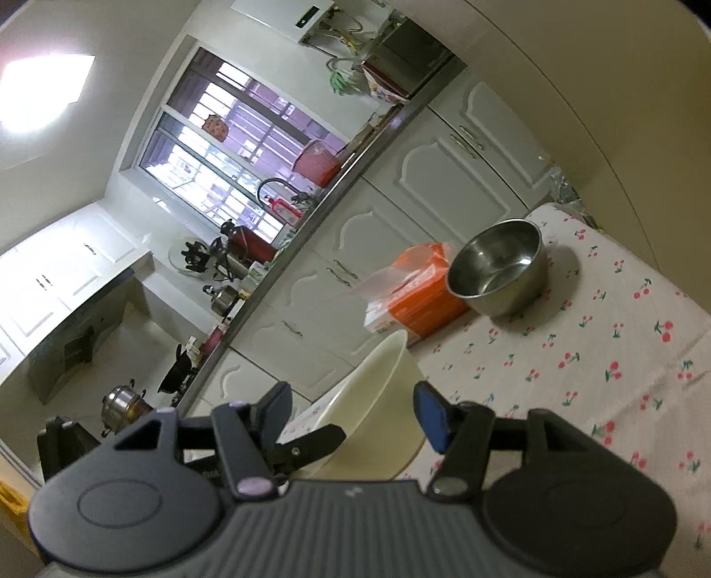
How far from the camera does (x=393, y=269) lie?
354 mm

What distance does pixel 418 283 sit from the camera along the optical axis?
32.4 centimetres

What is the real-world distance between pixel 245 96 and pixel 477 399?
1932 mm

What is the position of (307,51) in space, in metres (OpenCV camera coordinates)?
(-0.230, -1.253, 1.208)

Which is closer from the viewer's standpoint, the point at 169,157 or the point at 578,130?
the point at 578,130

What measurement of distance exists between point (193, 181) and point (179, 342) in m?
1.02

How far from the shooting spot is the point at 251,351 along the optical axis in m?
1.60

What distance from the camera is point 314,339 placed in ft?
4.97

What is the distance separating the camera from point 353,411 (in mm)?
193

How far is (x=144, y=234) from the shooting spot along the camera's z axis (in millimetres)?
1755

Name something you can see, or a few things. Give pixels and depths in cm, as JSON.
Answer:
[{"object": "steel bowl", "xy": [498, 271], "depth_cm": 27.9}]

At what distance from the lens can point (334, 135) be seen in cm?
149.6

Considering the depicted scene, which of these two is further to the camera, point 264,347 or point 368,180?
point 264,347

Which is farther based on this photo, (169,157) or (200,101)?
(169,157)

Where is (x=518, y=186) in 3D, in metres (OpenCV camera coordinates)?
(0.600, -0.469, 1.054)

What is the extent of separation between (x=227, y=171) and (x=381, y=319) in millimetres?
1823

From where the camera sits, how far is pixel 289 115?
1551 millimetres

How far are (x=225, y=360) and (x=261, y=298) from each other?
383 mm
